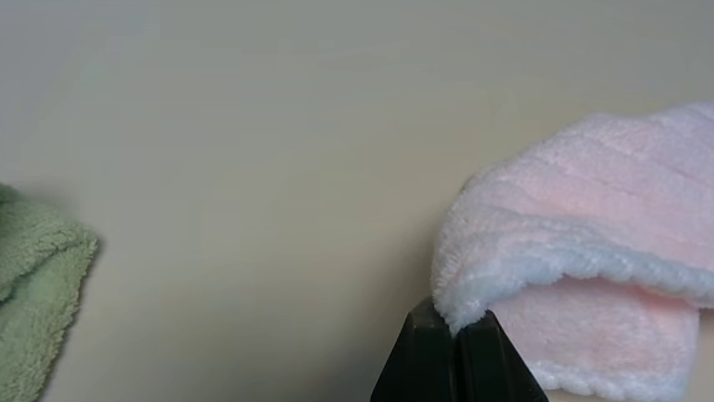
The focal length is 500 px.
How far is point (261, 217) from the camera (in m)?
0.188
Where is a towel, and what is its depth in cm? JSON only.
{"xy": [630, 222], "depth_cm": 13.5}
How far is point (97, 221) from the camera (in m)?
0.175
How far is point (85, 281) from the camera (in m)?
0.163
